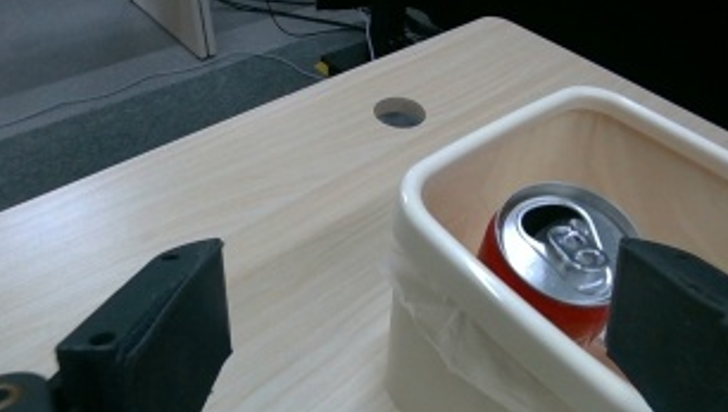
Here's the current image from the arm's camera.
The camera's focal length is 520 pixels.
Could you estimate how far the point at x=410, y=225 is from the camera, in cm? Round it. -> 19 cm.
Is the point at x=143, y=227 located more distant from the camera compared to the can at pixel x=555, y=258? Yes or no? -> Yes.
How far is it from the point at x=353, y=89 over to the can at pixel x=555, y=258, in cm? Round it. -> 38 cm.
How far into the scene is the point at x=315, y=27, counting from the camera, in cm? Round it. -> 196 cm.
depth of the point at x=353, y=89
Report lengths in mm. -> 522 mm.
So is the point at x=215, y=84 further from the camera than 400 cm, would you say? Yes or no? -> No.
